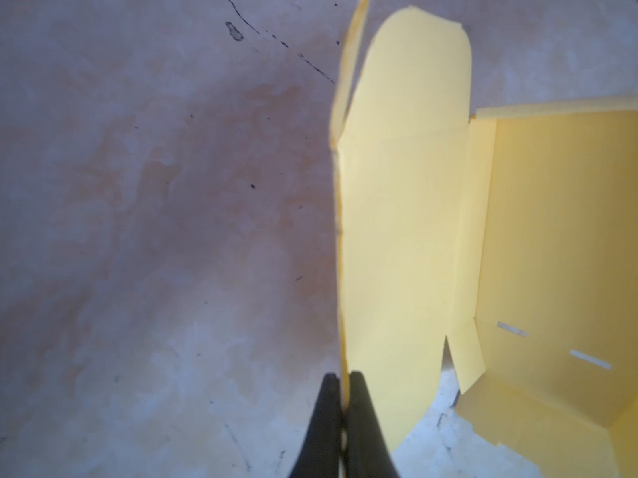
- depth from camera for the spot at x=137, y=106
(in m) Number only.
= 0.24
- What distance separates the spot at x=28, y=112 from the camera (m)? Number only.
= 0.24
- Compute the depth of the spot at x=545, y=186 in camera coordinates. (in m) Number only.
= 0.14
